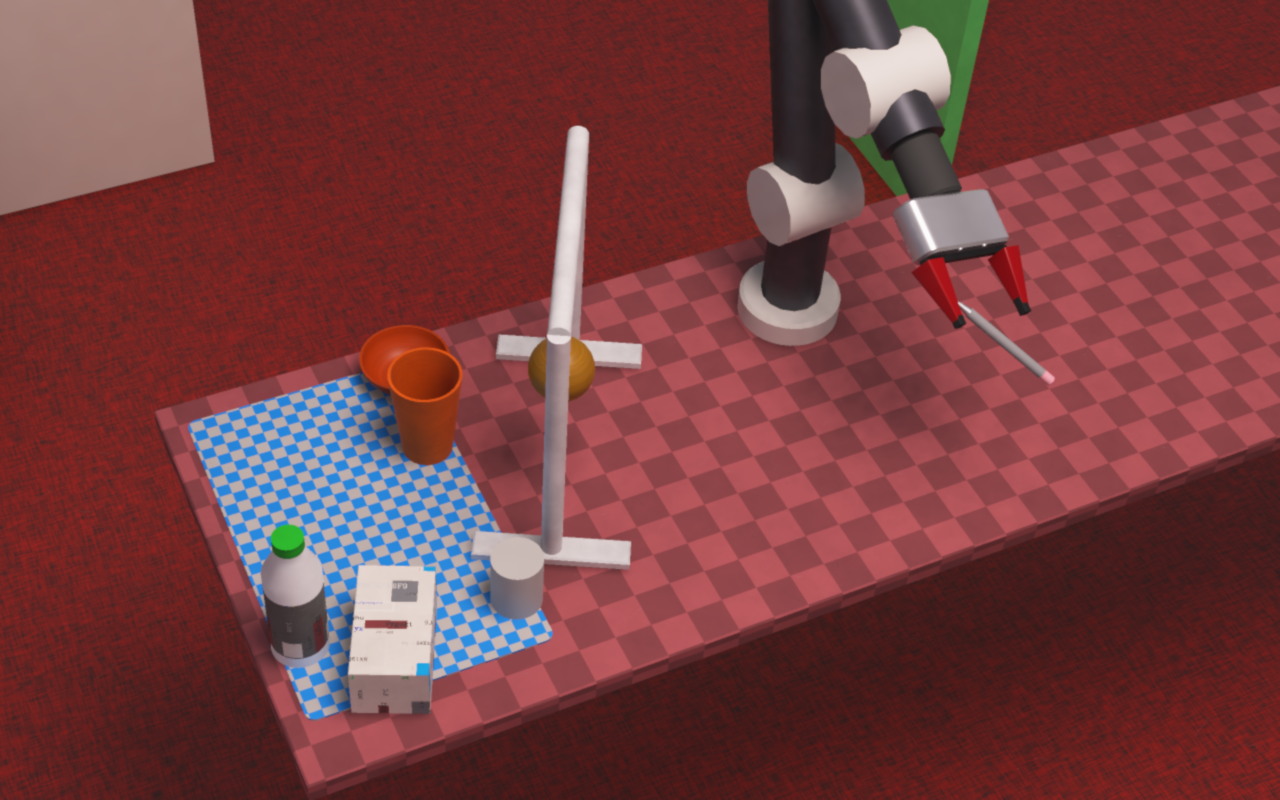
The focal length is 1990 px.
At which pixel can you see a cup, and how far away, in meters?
[425, 402], 2.001 meters

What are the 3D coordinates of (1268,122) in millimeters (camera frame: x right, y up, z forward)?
(808, 357, 2557)

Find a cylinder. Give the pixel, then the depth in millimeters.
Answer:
(516,578), 1917 millimeters

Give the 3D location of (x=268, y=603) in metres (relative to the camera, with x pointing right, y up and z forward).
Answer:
(-0.346, -0.189, 1.851)

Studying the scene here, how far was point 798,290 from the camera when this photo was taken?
2.205 meters

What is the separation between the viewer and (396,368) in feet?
6.699

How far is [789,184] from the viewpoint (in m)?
2.092

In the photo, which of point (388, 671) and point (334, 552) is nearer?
point (388, 671)

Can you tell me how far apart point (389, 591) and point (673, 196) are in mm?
1800

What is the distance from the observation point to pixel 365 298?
3.370 meters

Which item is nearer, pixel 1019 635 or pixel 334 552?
pixel 334 552

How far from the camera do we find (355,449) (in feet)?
6.891

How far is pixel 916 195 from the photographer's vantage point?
1.920 metres

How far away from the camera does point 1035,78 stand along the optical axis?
12.711ft

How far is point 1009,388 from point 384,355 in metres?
0.693

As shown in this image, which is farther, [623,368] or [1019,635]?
[1019,635]

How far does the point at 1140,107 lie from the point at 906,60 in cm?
204.7

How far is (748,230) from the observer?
3.537 m

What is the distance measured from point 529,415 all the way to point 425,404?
17.5 centimetres
